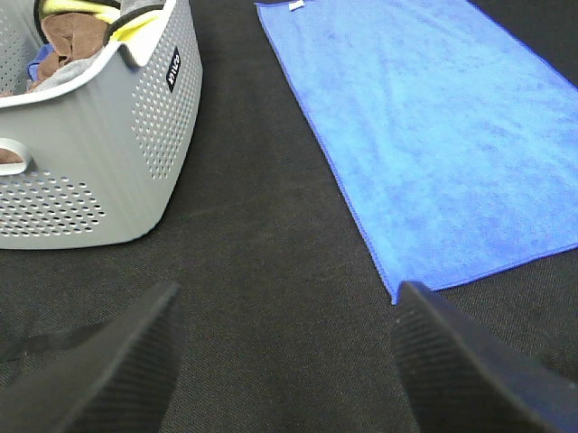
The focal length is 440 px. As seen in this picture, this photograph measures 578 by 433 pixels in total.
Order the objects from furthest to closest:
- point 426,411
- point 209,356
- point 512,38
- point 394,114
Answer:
point 512,38
point 394,114
point 209,356
point 426,411

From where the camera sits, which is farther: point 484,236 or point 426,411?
point 484,236

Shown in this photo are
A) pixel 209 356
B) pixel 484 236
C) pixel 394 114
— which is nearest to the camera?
pixel 209 356

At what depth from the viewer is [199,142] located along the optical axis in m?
0.536

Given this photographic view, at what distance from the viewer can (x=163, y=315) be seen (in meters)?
0.103

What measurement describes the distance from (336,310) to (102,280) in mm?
219

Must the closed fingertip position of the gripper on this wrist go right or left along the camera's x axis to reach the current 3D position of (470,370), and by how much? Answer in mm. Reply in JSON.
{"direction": "right", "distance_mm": 32}

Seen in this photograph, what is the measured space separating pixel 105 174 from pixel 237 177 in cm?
15.4

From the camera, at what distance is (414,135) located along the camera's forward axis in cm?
51.5

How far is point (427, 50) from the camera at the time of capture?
2.048ft

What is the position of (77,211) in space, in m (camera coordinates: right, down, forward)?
(-0.187, 0.013, 0.399)

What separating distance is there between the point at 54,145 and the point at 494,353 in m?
0.345

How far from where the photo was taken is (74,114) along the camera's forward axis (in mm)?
329

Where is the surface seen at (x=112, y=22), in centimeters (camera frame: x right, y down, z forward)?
(-22.2, -22.2, 57.0)

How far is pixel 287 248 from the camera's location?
1.404 ft

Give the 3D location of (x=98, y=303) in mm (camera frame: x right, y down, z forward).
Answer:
(-170, 96, 404)

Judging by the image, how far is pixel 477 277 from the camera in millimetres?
393

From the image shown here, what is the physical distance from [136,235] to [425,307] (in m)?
0.382

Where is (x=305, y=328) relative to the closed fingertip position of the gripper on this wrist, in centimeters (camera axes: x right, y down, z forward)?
(1.5, 7.9, 25.4)

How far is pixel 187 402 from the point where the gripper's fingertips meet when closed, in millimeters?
267

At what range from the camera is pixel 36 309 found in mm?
404

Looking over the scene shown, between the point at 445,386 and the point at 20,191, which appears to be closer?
the point at 445,386

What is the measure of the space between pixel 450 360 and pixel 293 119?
48.1 cm

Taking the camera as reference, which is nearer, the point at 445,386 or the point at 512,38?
the point at 445,386

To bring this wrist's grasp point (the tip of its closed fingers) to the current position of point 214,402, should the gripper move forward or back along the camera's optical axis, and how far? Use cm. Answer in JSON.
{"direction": "forward", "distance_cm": 22.1}

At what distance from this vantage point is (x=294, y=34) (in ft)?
2.213

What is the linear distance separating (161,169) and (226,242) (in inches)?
3.84
